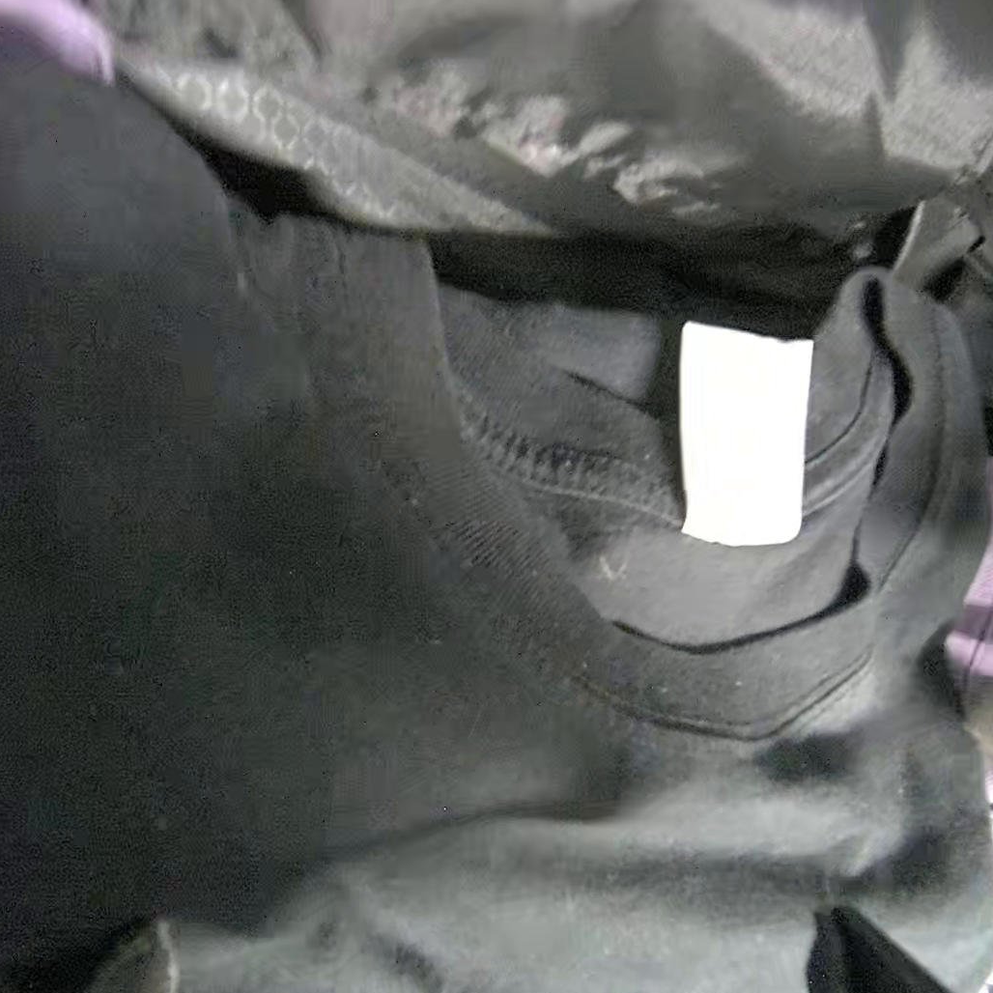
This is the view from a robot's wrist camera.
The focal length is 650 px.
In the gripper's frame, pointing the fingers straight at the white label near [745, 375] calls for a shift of 6 centimeters right and 6 centimeters up.
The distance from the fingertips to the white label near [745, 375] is 13 centimeters.
